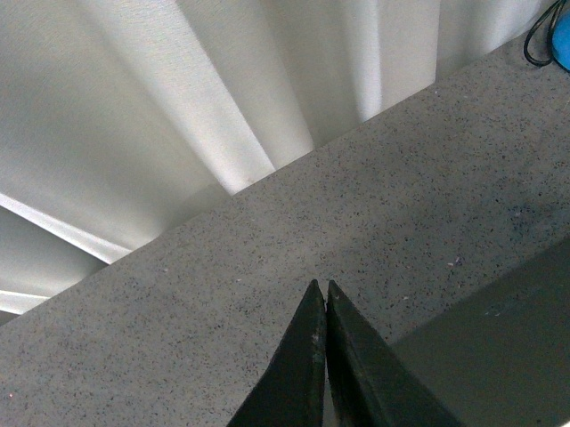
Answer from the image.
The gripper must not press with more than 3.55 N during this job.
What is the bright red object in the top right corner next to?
The object in the top right corner is blue, not red, and it is next to a black cord.
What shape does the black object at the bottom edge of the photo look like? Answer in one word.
Triangle
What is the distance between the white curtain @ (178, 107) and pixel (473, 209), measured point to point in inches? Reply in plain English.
approx 10.9in
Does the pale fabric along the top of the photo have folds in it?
Yes, it has folds.
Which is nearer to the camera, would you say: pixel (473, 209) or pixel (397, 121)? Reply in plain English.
Pixel (473, 209) is nearer the lens.
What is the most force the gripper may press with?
The gripper may press with at most 3.55 N.
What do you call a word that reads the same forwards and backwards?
A word that reads the same forwards and backwards is called a palindrome.
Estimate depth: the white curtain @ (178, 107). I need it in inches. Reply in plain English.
About 11.8in.
